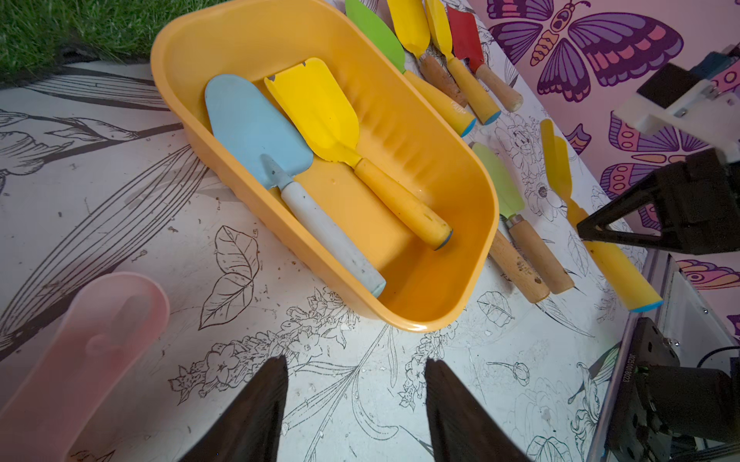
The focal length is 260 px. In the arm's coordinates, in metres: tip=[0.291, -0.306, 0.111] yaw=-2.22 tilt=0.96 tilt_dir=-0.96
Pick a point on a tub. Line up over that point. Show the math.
Tub: pixel (481, 215)
Spot straight below the gripper: (300, 364)
Offset right in the picture ≈ 0.131 m
Offset up in the picture ≈ 0.104 m
Picture right, in the arm's axes = (cos(yaw), sin(yaw)) = (cos(-2.22), sin(-2.22)) = (-0.605, -0.797)
Picture up, in the arm's axes = (-sin(yaw), cos(yaw)) = (0.797, -0.605)
Move = offset right × picture right + offset up × picture up = 0.131 × (-0.605, -0.797) + 0.104 × (0.797, -0.605) = (0.004, -0.167) m
Goal = tip + move = (0.291, -0.306) + (0.004, -0.167) = (0.295, -0.473) m
Length of the move = √(0.004² + (-0.167)²) = 0.167 m
Lined up before moving (within 0.02 m)? 0.167 ≥ 0.02, so no
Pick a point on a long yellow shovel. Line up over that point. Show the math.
Long yellow shovel: pixel (613, 267)
Spot straight below the gripper: (300, 364)
Offset right in the picture ≈ 0.277 m
Offset up in the picture ≈ 0.073 m
Picture right, in the arm's axes = (cos(yaw), sin(yaw)) = (cos(-2.22), sin(-2.22)) = (-0.605, -0.797)
Picture up, in the arm's axes = (-sin(yaw), cos(yaw)) = (0.797, -0.605)
Move = offset right × picture right + offset up × picture up = 0.277 × (-0.605, -0.797) + 0.073 × (0.797, -0.605) = (-0.109, -0.265) m
Goal = tip + move = (0.291, -0.306) + (-0.109, -0.265) = (0.182, -0.571) m
Length of the move = √((-0.109)² + (-0.265)²) = 0.287 m
Lined up before moving (within 0.02 m)? 0.287 ≥ 0.02, so no
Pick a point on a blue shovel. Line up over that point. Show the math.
Blue shovel: pixel (257, 131)
Spot straight below the gripper: (300, 364)
Offset right in the picture ≈ -0.052 m
Offset up in the picture ≈ 0.149 m
Picture right, in the arm's axes = (cos(yaw), sin(yaw)) = (cos(-2.22), sin(-2.22)) = (-0.605, -0.797)
Picture up, in the arm's axes = (-sin(yaw), cos(yaw)) = (0.797, -0.605)
Move = offset right × picture right + offset up × picture up = -0.052 × (-0.605, -0.797) + 0.149 × (0.797, -0.605) = (0.150, -0.049) m
Goal = tip + move = (0.291, -0.306) + (0.150, -0.049) = (0.441, -0.355) m
Length of the move = √(0.150² + (-0.049)²) = 0.158 m
Lined up before moving (within 0.02 m)? 0.158 ≥ 0.02, so no
